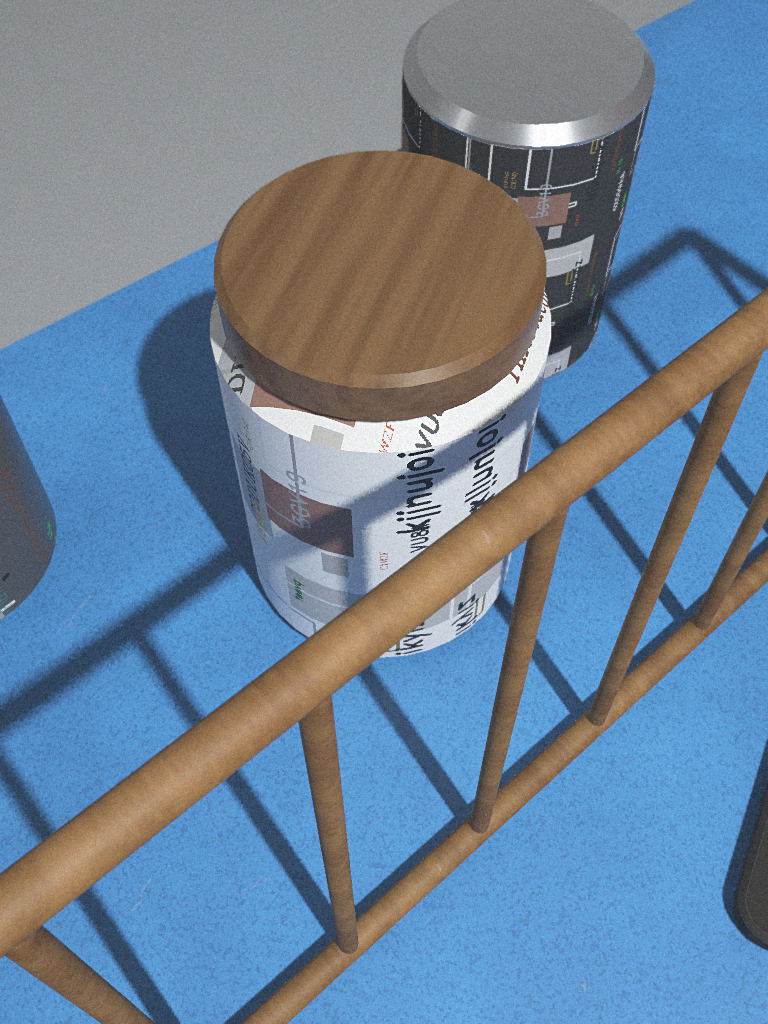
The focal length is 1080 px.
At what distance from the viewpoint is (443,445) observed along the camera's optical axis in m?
0.239

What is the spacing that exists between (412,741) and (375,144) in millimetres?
1304

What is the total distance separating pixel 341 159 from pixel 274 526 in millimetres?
93

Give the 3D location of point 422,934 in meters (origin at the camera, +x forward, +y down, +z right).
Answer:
(0.286, 0.111, 0.010)

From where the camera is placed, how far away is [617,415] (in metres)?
0.160

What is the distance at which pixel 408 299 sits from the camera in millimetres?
236

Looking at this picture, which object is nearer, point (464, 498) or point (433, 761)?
point (464, 498)

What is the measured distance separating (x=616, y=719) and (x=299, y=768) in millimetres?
92

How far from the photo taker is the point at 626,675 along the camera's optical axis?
0.319 m

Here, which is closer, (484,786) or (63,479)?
(484,786)

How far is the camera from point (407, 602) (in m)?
0.143

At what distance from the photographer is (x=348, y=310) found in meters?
0.234

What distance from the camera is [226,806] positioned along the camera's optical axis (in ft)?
1.000

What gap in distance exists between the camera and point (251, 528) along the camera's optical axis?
308 mm

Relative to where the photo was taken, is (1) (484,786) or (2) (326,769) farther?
(1) (484,786)

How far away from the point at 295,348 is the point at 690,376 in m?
0.092

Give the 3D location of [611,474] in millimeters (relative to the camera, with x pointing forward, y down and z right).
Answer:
(367, -13, 77)
